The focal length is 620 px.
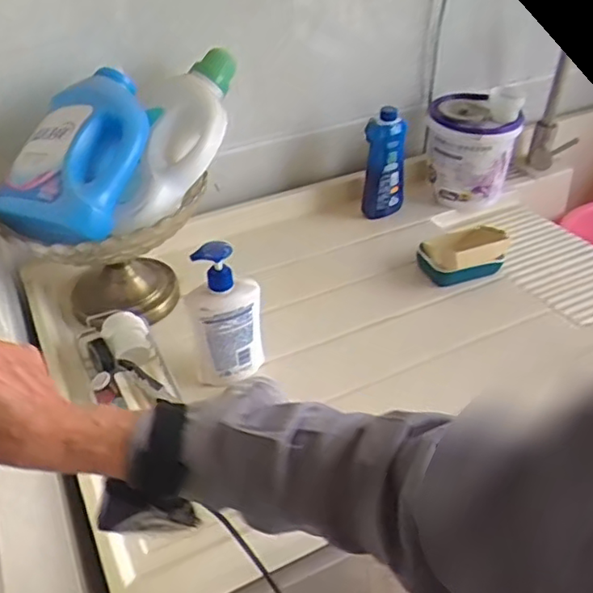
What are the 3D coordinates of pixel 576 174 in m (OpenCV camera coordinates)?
(0.595, -0.260, 1.319)

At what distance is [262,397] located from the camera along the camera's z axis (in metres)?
0.483

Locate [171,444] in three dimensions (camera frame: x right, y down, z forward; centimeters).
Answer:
(-8.7, 10.4, 43.4)

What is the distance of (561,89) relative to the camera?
4.399 ft

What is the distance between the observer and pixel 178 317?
916 mm

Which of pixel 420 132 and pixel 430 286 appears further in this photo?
pixel 420 132

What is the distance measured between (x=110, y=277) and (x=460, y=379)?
0.523m

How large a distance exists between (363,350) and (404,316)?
9.6 cm

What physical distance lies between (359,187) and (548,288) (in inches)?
16.00

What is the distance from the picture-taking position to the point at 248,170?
1148 mm

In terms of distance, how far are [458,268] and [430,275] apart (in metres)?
0.046

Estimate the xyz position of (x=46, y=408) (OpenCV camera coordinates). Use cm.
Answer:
(-17.4, 7.8, 43.2)

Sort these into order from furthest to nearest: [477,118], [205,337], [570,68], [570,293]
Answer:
[570,68] → [477,118] → [570,293] → [205,337]

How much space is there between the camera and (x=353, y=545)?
1.449 ft

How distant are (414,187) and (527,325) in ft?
1.298

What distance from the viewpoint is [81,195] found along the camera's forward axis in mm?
703

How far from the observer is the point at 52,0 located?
789 millimetres

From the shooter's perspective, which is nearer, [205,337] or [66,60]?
[205,337]

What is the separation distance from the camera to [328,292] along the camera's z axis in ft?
3.154

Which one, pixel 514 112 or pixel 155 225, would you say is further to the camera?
pixel 514 112

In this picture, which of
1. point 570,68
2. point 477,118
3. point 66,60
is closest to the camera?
point 66,60

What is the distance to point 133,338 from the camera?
2.672 ft

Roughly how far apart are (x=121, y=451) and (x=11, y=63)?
2.059ft
